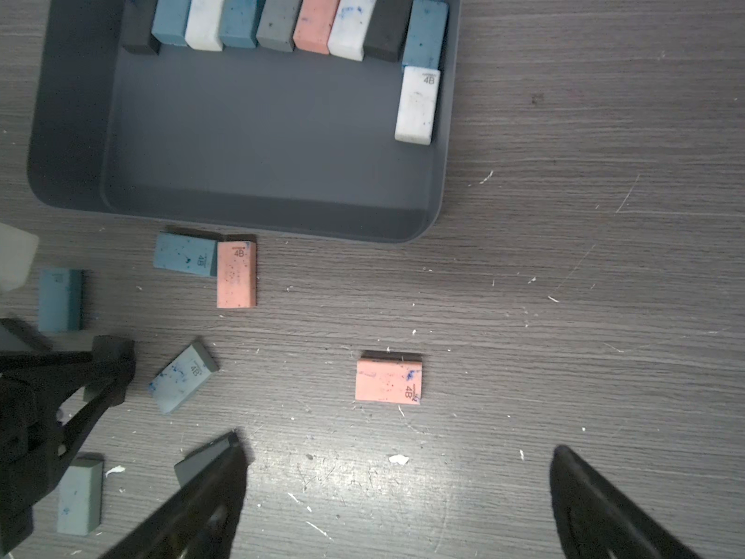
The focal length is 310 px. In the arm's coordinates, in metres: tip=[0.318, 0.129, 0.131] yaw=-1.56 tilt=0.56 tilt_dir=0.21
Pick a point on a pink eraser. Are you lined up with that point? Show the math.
Pink eraser: at (387, 380)
Where the gripper would land: (429, 376)
Error right in the picture ≈ -0.028 m
Error up in the picture ≈ -0.002 m
Picture right, in the arm's axes = (cos(yaw), sin(yaw)) = (cos(-1.56), sin(-1.56)) = (0.011, -1.000)
Picture up, in the arm's axes = (-sin(yaw), cos(yaw)) = (1.000, 0.011)
Move = error right × picture right + error up × picture up = -0.028 × (0.011, -1.000) + (-0.002) × (1.000, 0.011) = (-0.002, 0.028) m
Goal = tip + move = (0.318, 0.129) + (-0.002, 0.028) = (0.316, 0.157) m
Distance to move = √((-0.002)² + 0.028²) = 0.028 m
Lined up (within 0.02 m)? 0.028 ≥ 0.02, so no
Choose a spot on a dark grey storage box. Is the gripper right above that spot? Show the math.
Dark grey storage box: at (261, 145)
Where the gripper would land: (429, 376)
Error right in the picture ≈ -0.123 m
Error up in the picture ≈ 0.154 m
Picture right, in the arm's axes = (cos(yaw), sin(yaw)) = (cos(-1.56), sin(-1.56)) = (0.011, -1.000)
Picture up, in the arm's axes = (-sin(yaw), cos(yaw)) = (1.000, 0.011)
Move = error right × picture right + error up × picture up = -0.123 × (0.011, -1.000) + 0.154 × (1.000, 0.011) = (0.153, 0.125) m
Goal = tip + move = (0.318, 0.129) + (0.153, 0.125) = (0.471, 0.254) m
Distance to move = √(0.153² + 0.125²) = 0.198 m
Lined up (within 0.02 m)? 0.198 ≥ 0.02, so no
